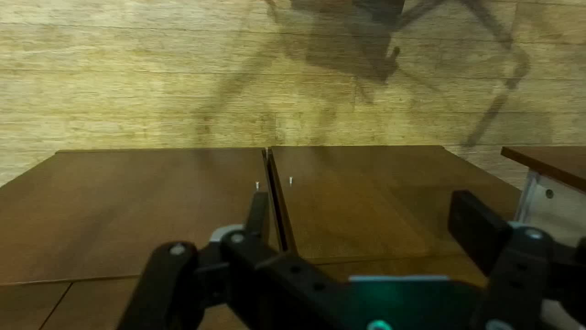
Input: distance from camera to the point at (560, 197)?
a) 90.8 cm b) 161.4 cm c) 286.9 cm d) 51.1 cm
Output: d) 51.1 cm
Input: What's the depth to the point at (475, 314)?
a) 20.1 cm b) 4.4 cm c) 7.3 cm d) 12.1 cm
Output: c) 7.3 cm
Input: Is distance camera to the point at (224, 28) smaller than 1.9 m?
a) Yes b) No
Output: a) Yes
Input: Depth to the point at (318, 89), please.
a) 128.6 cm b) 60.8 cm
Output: a) 128.6 cm
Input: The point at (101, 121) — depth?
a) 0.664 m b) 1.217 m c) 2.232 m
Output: b) 1.217 m
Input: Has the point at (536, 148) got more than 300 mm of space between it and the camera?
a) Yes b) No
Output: a) Yes
